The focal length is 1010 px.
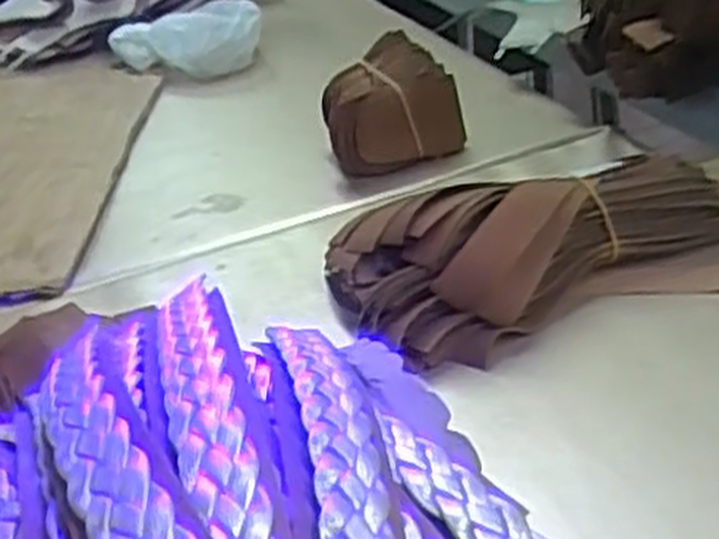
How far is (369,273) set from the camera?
0.420m

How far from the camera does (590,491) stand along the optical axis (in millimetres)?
335

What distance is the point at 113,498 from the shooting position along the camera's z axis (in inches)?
6.33

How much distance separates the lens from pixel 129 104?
657 millimetres

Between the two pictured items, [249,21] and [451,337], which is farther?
[249,21]

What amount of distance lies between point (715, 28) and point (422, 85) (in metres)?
0.145

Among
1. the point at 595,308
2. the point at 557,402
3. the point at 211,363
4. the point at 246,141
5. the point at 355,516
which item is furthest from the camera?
the point at 246,141

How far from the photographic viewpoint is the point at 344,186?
1.751 ft

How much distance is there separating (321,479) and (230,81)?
0.503 metres

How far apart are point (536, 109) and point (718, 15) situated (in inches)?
5.60

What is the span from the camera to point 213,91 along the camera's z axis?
641 mm

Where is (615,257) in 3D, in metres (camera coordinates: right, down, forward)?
(0.107, -0.005, 0.421)

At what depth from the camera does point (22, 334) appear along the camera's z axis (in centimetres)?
40.0

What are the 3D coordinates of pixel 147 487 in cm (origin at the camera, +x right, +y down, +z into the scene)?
(-3.3, 3.4, 16.0)

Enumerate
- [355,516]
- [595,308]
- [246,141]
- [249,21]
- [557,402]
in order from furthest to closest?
[249,21] → [246,141] → [595,308] → [557,402] → [355,516]

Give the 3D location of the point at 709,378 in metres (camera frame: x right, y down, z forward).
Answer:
(0.134, 0.042, 0.383)

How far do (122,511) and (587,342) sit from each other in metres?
0.274

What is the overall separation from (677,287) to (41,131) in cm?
39.8

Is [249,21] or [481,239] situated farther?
[249,21]

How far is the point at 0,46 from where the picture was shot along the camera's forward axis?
720mm

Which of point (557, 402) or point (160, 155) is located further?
point (160, 155)

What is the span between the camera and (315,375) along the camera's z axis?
0.200m

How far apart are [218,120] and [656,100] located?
0.861 ft
